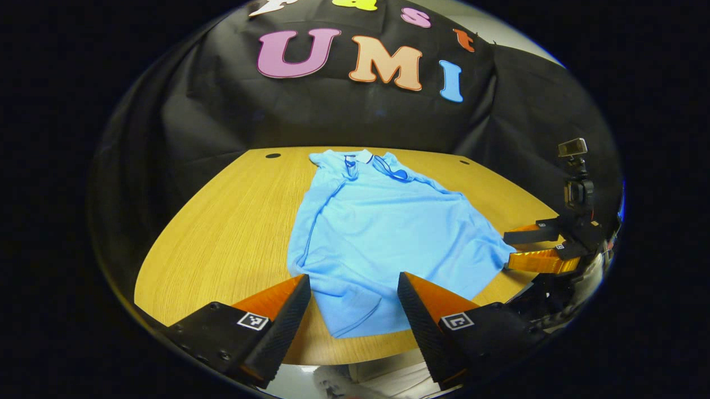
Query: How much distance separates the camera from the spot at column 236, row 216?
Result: In camera coordinates, the spot at column 236, row 216 has a depth of 0.250 metres.
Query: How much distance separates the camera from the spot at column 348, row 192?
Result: In camera coordinates, the spot at column 348, row 192 has a depth of 0.346 metres.
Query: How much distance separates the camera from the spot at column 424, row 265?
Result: In camera coordinates, the spot at column 424, row 265 has a depth of 0.195 metres.
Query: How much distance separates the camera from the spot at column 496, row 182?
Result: In camera coordinates, the spot at column 496, row 182 has a depth of 0.498 metres.
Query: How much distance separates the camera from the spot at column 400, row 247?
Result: In camera coordinates, the spot at column 400, row 247 has a depth of 0.224 metres.
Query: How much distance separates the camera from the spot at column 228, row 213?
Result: In camera coordinates, the spot at column 228, row 213 has a depth of 0.253 metres.
